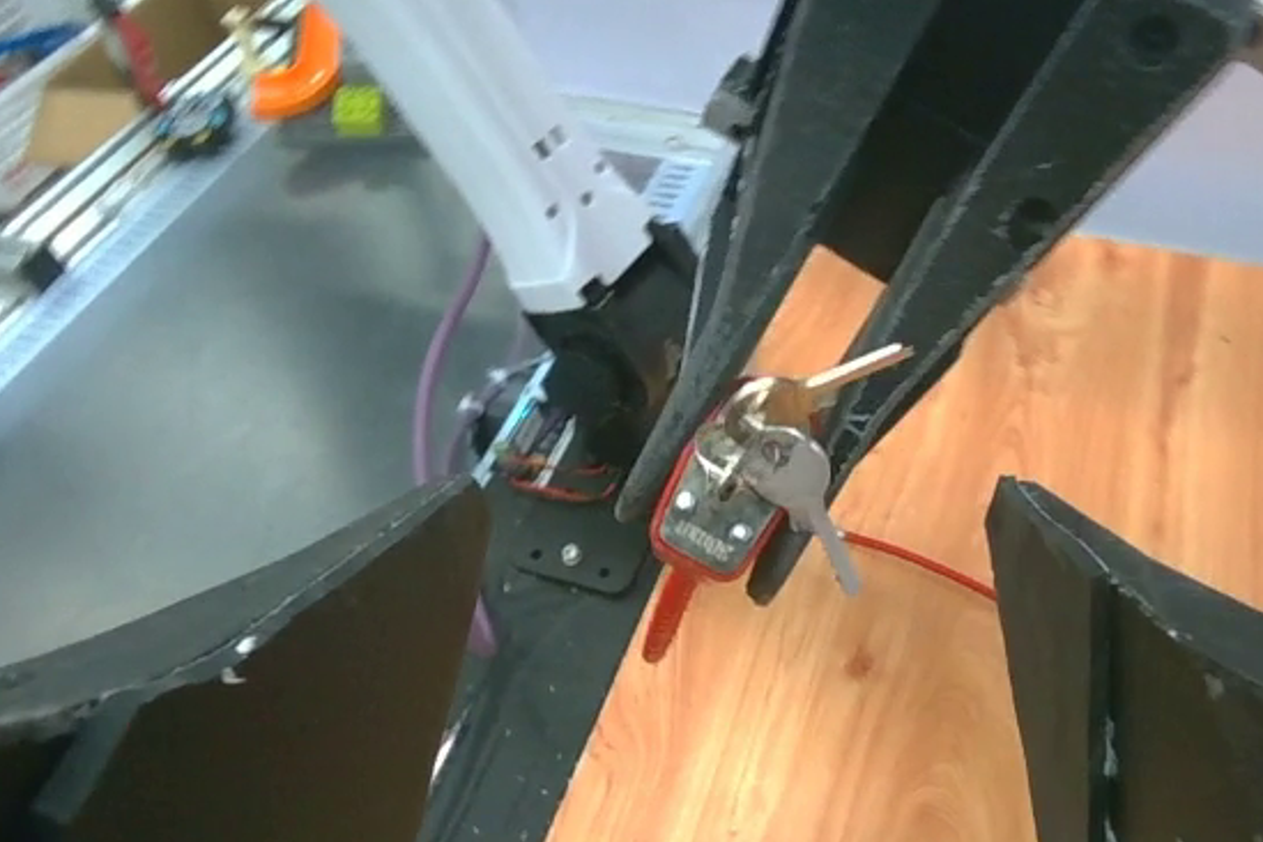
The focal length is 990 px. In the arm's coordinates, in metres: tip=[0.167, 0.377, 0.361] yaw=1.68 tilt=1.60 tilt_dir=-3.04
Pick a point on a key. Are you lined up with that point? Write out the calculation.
Key: at (785, 465)
Where the gripper would land if lowered vertically: (729, 546)
Gap right in the image: about 0.008 m
Gap up in the image: about 0.012 m
Image right, in the arm's axes = (cos(yaw), sin(yaw)) = (cos(1.68), sin(1.68)) = (-0.109, 0.994)
Image up, in the arm's axes = (-sin(yaw), cos(yaw)) = (-0.994, -0.109)
Move = gap right * image right + gap up * image up = 0.008 * (-0.109, 0.994) + 0.012 * (-0.994, -0.109) = (-0.013, 0.007) m
New position = tip + move = (0.167, 0.377) + (-0.013, 0.007) = (0.154, 0.384) m
Distance to move = sqrt((-0.013)^2 + 0.007^2) = 0.015 m
Lined up (within 0.02 m)? 0.015 < 0.02, so yes
